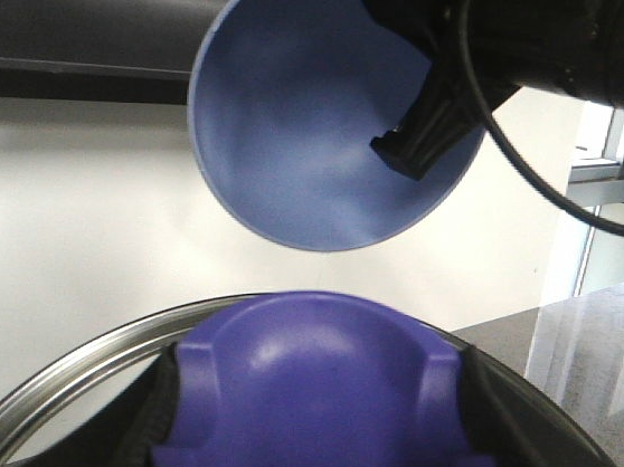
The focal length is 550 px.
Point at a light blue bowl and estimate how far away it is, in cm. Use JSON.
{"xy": [299, 79], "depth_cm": 28.7}
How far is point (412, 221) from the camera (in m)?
0.278
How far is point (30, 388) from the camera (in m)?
0.162
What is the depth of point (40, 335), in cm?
44.3
